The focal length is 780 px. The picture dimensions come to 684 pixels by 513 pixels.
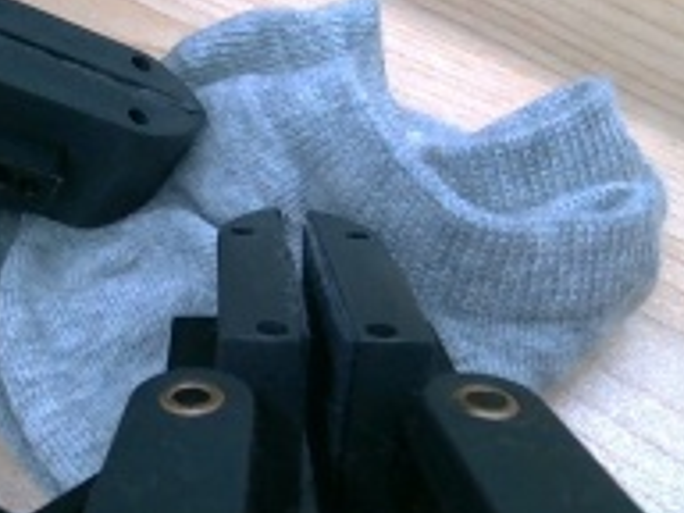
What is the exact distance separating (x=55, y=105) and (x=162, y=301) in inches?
1.13

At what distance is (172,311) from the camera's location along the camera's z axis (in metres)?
0.09

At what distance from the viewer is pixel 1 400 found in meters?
0.09

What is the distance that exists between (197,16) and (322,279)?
0.10 meters

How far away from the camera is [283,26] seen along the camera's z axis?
0.328 feet

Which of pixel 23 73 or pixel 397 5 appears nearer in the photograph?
pixel 23 73

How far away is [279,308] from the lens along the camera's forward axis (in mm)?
76

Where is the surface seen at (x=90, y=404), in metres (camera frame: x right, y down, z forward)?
(-0.029, 0.017, 0.087)

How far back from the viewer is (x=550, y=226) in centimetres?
8.9

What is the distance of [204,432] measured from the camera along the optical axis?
0.203 feet

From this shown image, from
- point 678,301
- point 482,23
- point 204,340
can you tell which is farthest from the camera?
point 482,23

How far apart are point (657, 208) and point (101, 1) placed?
0.399 feet

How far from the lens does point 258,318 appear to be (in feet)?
0.24

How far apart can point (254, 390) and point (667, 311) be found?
7.6cm

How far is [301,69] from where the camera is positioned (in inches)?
3.94

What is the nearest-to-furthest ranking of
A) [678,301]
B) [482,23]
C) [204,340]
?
1. [204,340]
2. [678,301]
3. [482,23]

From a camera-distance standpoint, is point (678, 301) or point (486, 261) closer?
point (486, 261)

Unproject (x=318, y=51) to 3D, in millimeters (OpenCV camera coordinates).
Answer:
(-3, -26, 100)

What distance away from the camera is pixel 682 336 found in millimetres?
122

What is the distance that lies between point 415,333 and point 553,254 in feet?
0.08

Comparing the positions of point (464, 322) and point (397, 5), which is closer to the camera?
point (464, 322)

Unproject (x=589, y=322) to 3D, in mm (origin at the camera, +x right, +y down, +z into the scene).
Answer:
(29, 8, 97)
